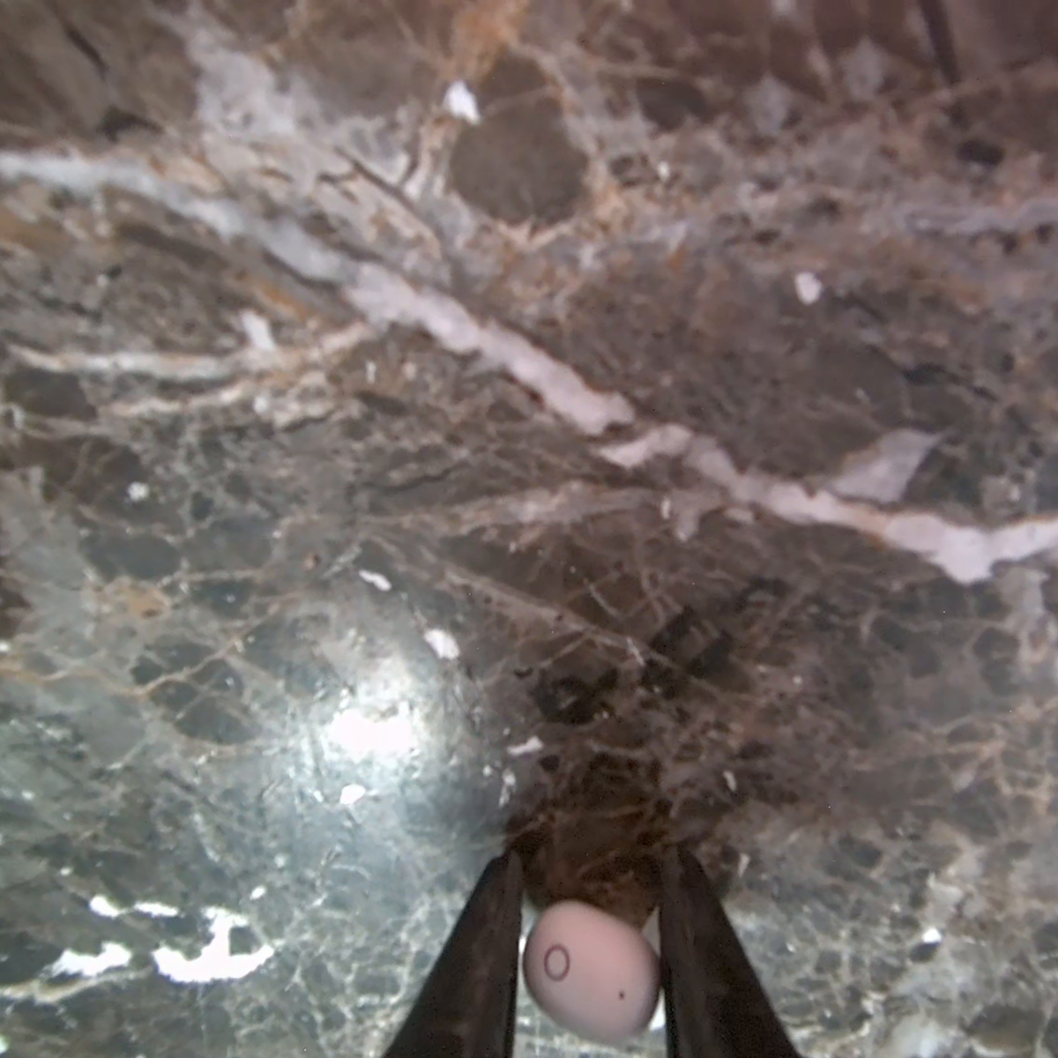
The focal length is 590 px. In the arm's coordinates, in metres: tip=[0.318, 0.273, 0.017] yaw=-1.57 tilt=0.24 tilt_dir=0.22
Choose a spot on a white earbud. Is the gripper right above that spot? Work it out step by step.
White earbud: pixel (592, 971)
Spot straight below the gripper: (579, 888)
Gap right in the picture ≈ 0.002 m
Gap up in the picture ≈ -0.006 m
Picture right, in the arm's axes = (cos(yaw), sin(yaw)) = (cos(-1.57), sin(-1.57)) = (0.001, -1.000)
Picture up, in the arm's axes = (-sin(yaw), cos(yaw)) = (1.000, 0.001)
Move = gap right × picture right + gap up × picture up = 0.002 × (0.001, -1.000) + (-0.006) × (1.000, 0.001) = (-0.006, -0.002) m
Target = tip + move = (0.318, 0.273) + (-0.006, -0.002) = (0.312, 0.271) m
Distance to move = √((-0.006)² + (-0.002)²) = 0.006 m
Lined up (within 0.02 m)? 0.006 < 0.02, so yes
